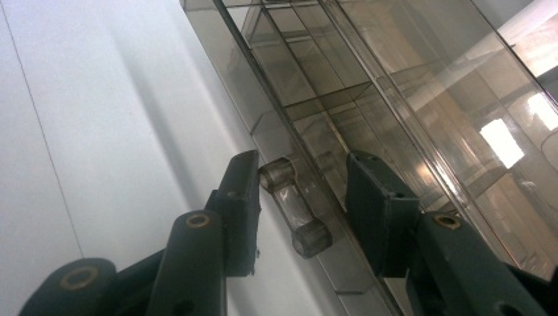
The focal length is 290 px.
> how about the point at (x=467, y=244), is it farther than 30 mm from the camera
Yep
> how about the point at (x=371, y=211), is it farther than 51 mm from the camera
Yep
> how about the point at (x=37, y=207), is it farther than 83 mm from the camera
Yep
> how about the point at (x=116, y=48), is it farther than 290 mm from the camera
Nope
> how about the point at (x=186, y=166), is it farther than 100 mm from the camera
Yep
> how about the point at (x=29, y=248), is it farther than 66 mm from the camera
Yep
